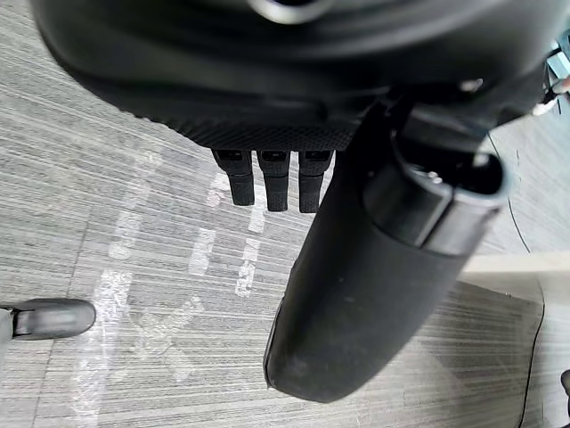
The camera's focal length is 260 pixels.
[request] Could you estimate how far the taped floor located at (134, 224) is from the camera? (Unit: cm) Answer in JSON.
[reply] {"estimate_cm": 53.9}
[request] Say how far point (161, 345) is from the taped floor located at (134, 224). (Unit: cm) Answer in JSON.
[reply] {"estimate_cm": 25.9}
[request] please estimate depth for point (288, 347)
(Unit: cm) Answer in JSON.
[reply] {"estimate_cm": 7.1}
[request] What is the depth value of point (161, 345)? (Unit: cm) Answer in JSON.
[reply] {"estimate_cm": 56.2}
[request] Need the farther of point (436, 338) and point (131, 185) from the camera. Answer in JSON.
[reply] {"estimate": "point (436, 338)"}
